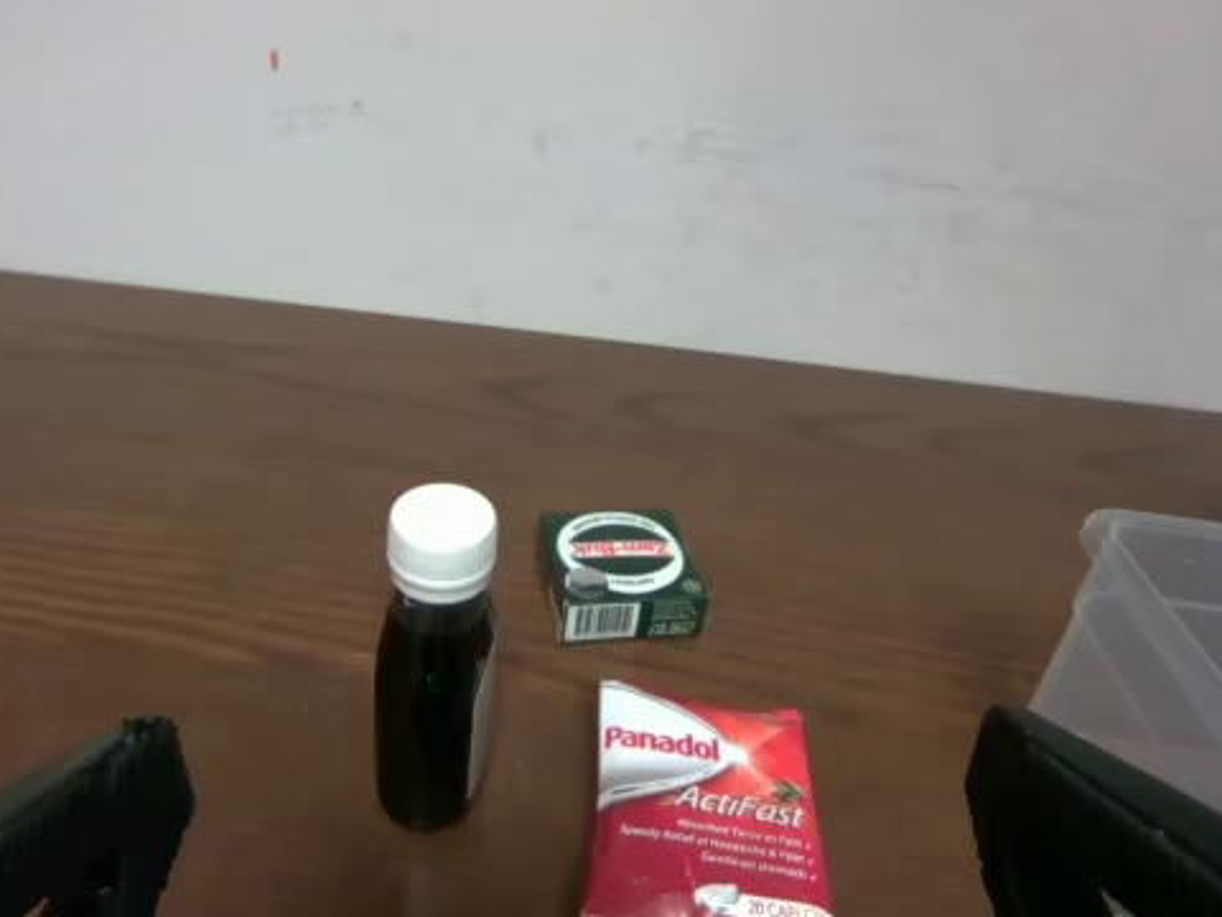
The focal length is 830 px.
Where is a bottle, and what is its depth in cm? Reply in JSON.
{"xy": [436, 648], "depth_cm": 22.9}
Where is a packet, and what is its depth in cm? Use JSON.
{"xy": [709, 852], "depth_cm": 23.3}
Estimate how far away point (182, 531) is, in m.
0.384
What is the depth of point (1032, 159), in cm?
52.5
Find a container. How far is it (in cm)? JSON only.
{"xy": [1205, 676], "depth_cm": 22.6}
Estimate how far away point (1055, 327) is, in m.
0.584
